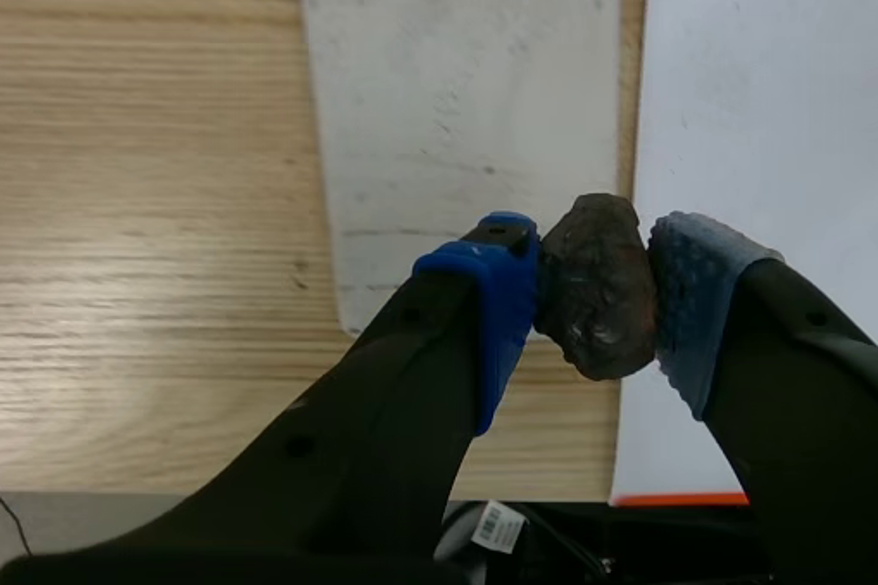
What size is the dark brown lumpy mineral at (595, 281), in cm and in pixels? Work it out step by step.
Real span ≈ 3.6 cm
Edge pixels: (595, 194), (595, 378)
Span in pixels = 378 - 194 = 184 px
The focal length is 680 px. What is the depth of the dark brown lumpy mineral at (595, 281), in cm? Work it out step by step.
Depth = focal length × real span / span in pixels = 680 × 3.6 / 184 = 13.3 cm
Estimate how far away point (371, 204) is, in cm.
14.0
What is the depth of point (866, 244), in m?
0.15
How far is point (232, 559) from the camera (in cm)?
5.2
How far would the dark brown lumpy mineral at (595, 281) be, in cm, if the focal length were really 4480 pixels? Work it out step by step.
Depth = focal length × real span / span in pixels = 4480 × 3.6 / 184 = 87.7 cm
